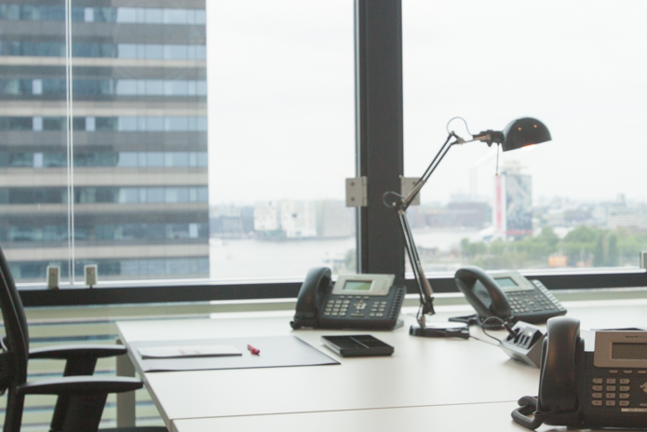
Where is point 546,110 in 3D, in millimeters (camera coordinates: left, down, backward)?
(-821, -389, -3752)

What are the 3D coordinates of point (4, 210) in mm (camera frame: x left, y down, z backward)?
(1023, -18, -3514)

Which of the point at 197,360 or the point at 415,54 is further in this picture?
the point at 415,54

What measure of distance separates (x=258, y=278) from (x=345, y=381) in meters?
1.48

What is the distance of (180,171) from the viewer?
361 cm

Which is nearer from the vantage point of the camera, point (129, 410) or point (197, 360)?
point (197, 360)

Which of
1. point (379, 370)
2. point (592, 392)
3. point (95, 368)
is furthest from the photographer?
point (95, 368)

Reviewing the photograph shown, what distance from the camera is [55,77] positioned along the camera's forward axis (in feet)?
11.6

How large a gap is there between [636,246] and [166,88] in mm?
1797

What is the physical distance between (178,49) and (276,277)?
84cm

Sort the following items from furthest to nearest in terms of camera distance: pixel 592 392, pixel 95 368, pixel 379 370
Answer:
pixel 95 368 > pixel 379 370 > pixel 592 392

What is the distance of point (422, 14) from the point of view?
12.1ft

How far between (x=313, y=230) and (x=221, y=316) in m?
0.43

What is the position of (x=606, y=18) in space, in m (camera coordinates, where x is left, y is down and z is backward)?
(-1.06, -0.74, -3.78)

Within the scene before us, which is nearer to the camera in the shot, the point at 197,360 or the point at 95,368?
the point at 197,360

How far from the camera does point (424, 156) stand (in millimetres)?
3698

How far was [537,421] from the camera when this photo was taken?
5.37ft

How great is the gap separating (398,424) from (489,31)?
2.28 m

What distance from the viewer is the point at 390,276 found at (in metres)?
3.18

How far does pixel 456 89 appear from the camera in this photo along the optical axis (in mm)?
3700

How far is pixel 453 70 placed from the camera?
12.1 feet

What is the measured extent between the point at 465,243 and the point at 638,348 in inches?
80.2

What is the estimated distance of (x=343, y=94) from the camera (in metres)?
3.68
